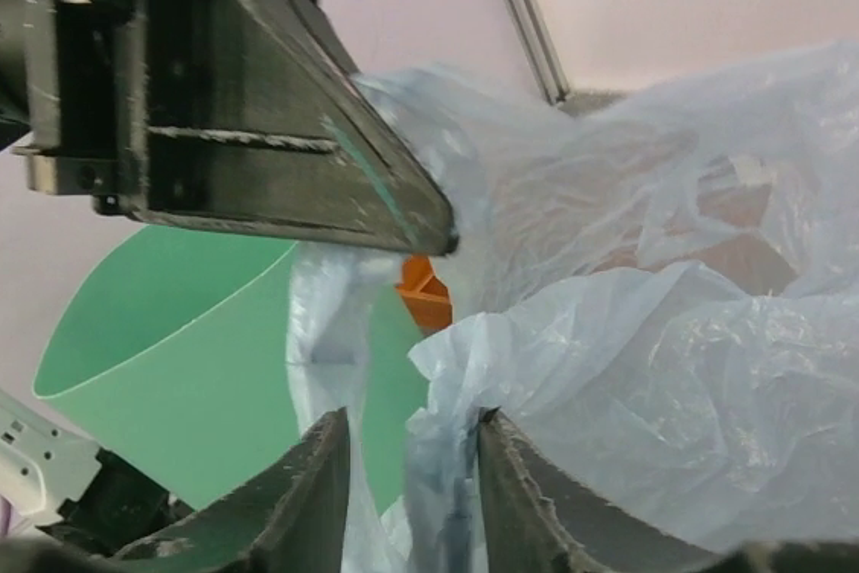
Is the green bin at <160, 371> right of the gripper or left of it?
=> left
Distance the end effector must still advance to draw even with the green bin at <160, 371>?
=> approximately 12.4 cm
